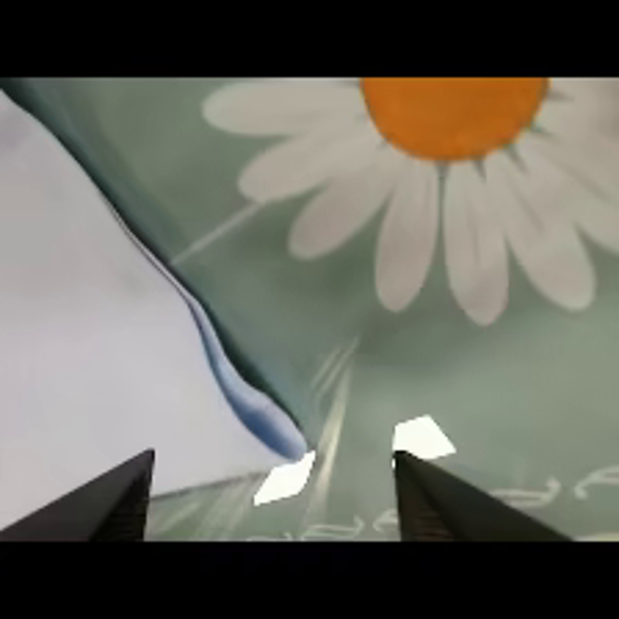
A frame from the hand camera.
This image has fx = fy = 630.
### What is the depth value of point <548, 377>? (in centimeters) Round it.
17 centimeters

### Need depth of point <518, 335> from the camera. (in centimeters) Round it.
17 centimeters

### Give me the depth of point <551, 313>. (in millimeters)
164 millimeters

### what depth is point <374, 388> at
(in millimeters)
203 millimeters

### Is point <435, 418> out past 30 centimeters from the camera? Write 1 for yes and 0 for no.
0

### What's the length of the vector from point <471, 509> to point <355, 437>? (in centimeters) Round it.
7 centimeters

